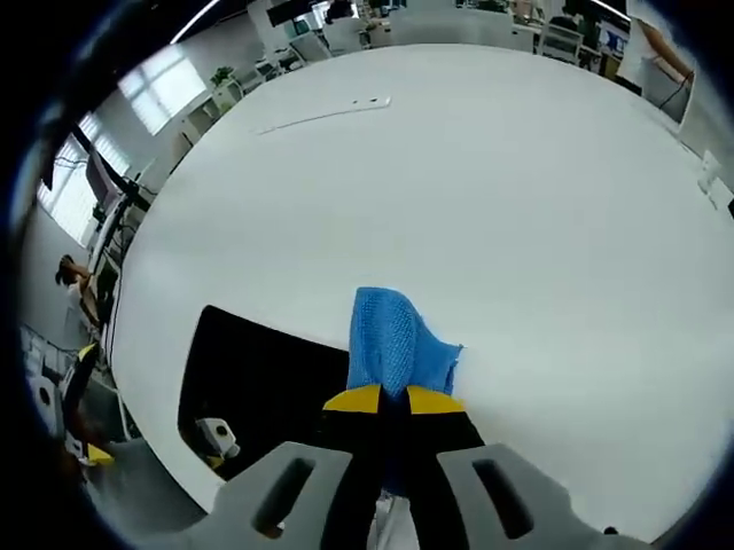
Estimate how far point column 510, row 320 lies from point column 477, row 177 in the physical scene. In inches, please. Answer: 5.6in
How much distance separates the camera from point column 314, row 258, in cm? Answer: 20.3cm
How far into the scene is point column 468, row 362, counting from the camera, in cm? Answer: 14.1cm
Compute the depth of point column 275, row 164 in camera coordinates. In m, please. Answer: 0.297m
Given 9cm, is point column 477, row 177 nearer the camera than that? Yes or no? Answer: no
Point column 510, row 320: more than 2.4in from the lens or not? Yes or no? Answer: yes
